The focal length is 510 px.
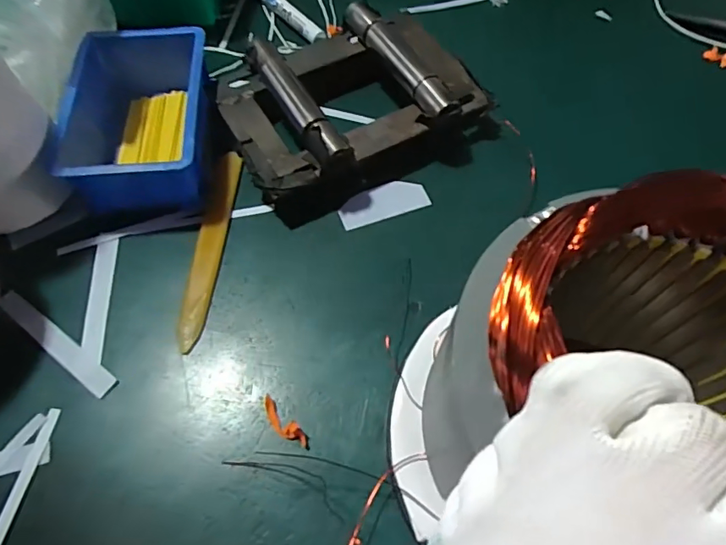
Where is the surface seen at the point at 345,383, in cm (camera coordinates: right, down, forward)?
(-1.1, 7.3, 33.3)

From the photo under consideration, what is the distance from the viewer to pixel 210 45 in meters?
0.48

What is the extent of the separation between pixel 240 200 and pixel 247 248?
1.67 inches

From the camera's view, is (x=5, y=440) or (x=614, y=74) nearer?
(x=5, y=440)

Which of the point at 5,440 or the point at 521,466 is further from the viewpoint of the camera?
the point at 5,440

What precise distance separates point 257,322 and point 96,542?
0.16 m

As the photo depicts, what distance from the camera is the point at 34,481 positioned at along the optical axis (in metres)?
0.30

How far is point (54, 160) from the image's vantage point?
0.36m

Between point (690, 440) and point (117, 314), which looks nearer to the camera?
point (690, 440)

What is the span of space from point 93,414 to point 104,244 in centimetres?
12.7

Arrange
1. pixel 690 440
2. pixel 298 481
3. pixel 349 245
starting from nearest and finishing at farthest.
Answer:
1. pixel 690 440
2. pixel 298 481
3. pixel 349 245

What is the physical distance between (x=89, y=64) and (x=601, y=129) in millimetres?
424

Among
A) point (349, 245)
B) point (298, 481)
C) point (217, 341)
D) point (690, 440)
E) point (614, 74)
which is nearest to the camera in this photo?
point (690, 440)

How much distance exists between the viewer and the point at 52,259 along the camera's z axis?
37.3 centimetres

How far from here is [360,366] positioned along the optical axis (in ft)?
1.11

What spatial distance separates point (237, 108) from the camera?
40.3 cm

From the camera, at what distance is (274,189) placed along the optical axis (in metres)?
0.36

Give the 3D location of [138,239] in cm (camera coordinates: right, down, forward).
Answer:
(-17.2, -2.5, 38.6)

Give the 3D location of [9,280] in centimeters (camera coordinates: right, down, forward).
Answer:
(-25.8, 0.6, 36.9)

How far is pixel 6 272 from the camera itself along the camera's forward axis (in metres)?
0.37

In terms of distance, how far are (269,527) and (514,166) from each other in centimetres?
32.0

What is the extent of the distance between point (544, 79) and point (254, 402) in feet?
1.27

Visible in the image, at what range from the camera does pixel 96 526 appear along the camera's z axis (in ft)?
0.98
